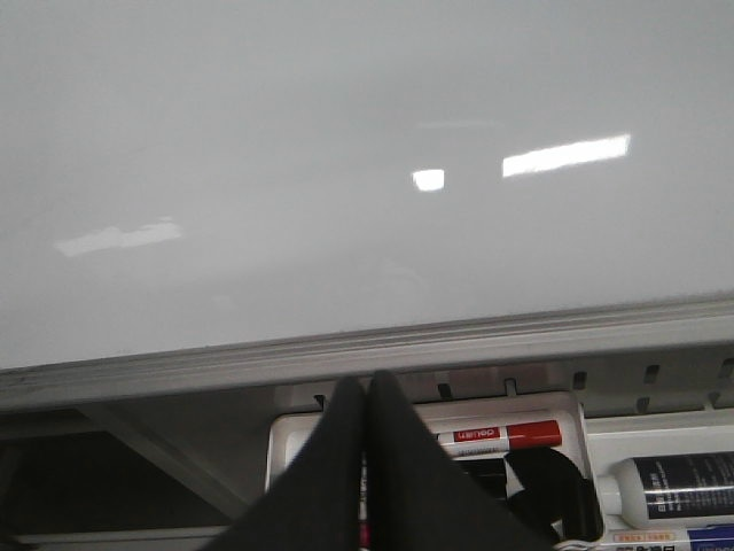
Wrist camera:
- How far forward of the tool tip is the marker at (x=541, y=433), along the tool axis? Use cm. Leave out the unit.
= 18.4
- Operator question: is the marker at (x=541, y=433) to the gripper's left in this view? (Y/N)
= N.
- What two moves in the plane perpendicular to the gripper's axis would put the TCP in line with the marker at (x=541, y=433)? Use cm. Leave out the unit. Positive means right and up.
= [10.5, -14.6]
